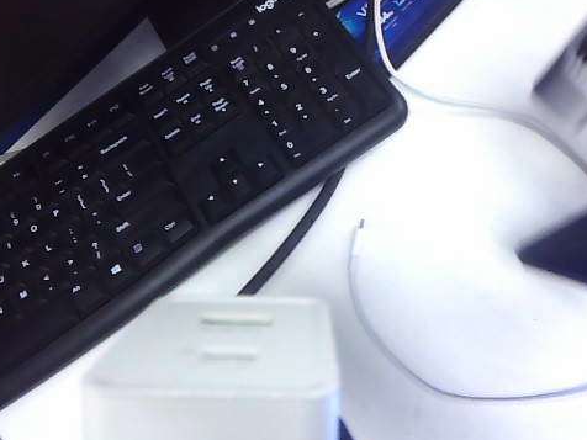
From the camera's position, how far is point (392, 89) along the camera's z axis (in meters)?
0.36

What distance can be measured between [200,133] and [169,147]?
2.3 centimetres

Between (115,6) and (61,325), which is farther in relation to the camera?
(61,325)

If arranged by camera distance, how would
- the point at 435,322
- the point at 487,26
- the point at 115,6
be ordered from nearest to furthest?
the point at 115,6
the point at 435,322
the point at 487,26

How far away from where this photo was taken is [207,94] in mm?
380

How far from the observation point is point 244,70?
1.243ft

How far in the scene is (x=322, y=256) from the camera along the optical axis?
36.6cm

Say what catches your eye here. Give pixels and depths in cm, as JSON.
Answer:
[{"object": "black keyboard", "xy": [130, 189], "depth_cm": 37.3}]

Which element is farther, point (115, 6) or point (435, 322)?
point (435, 322)

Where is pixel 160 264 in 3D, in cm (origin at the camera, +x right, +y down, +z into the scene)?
(-8.4, 2.8, 35.5)

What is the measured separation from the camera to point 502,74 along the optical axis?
38.3 cm

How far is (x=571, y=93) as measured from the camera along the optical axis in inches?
8.06

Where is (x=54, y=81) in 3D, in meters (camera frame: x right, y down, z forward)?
(-0.122, -0.071, 0.283)

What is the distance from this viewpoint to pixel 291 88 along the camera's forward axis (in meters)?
0.37

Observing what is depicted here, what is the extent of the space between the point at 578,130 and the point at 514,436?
193 millimetres

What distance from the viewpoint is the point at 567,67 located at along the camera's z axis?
206mm

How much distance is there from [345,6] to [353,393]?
0.27 m

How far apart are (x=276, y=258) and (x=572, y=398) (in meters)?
0.19
